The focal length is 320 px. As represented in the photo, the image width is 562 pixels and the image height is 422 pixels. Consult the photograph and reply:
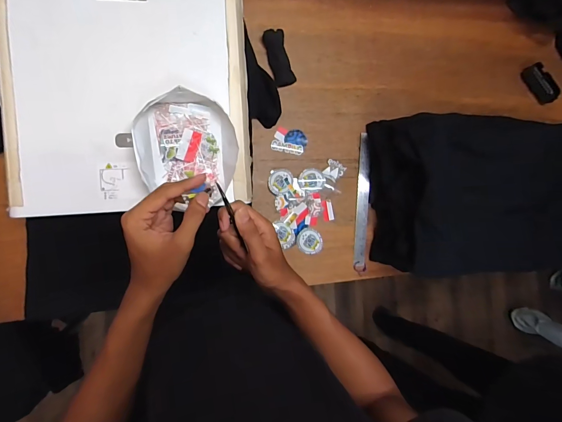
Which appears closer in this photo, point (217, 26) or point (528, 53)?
point (217, 26)

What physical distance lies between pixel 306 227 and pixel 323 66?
1.296 ft

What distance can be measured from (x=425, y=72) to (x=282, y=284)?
71.4 cm

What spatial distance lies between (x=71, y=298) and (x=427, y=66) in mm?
1001

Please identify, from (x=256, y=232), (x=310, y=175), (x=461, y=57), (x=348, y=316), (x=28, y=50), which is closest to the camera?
(x=256, y=232)

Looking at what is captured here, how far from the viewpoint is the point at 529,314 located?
1.79 m

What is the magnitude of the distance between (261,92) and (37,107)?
0.44 metres

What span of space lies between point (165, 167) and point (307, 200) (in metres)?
0.36

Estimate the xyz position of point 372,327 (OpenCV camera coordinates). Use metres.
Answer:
(0.466, 0.605, 1.686)

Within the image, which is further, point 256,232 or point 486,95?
point 486,95

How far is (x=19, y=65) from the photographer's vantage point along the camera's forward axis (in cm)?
48.4

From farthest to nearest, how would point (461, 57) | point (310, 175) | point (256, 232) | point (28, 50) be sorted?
point (461, 57), point (310, 175), point (28, 50), point (256, 232)

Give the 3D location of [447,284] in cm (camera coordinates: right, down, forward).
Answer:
(89.0, 39.5, 179.5)

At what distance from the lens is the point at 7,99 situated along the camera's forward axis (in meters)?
0.49

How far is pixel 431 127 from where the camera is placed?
66.0cm

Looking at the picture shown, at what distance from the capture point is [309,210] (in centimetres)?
77.6

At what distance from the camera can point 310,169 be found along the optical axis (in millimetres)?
772

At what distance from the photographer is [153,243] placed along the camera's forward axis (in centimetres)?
32.9

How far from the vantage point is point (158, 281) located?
0.33 m

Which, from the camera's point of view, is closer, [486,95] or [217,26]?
[217,26]

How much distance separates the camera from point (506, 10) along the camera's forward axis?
0.91 metres

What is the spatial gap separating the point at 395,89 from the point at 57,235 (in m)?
0.83

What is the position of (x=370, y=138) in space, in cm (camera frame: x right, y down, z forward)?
(21.8, -17.7, 80.3)
